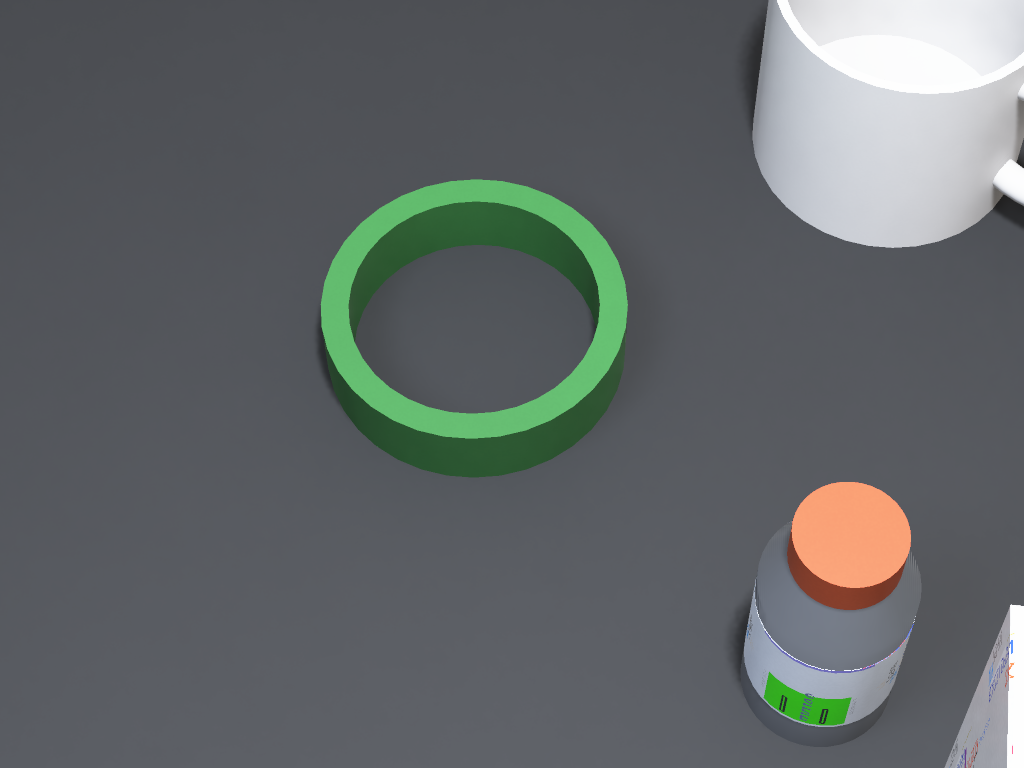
Q: i need the depth for the bottle at <831, 616>
A rough figure will do.
A: roughly 59 cm
Q: From this vantage point, how far off is the point at <745, 407>? A rough figure will do.
A: roughly 70 cm
Q: Say the depth of the point at <753, 644>. A rough figure will do.
A: roughly 62 cm
Q: How far is the point at <753, 644> located from the bottle at <831, 616>? A rough figure will do.
A: roughly 4 cm
